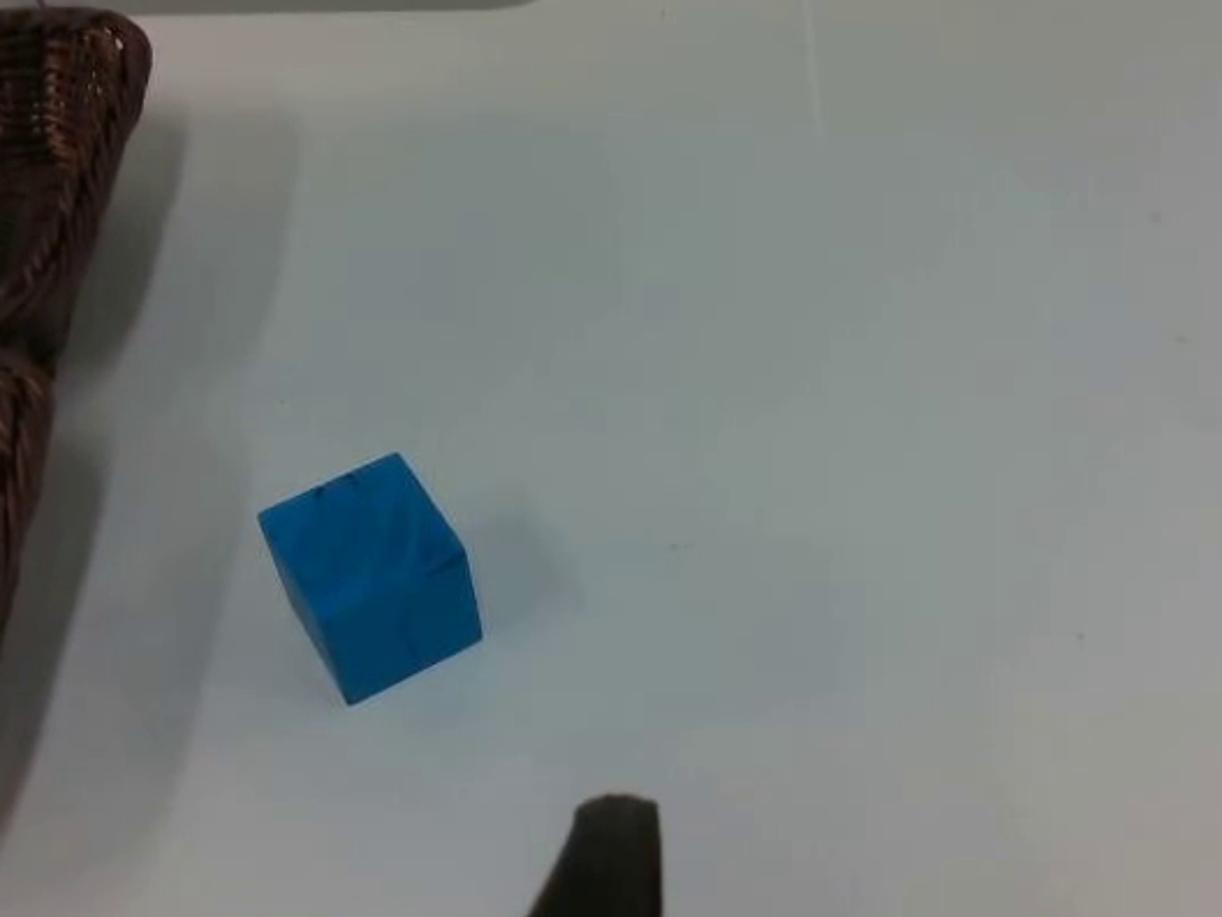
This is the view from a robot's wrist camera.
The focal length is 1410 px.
> Any idea how wide the blue cube is? Give it in cm. Answer in JSON.
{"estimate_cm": 5.3}
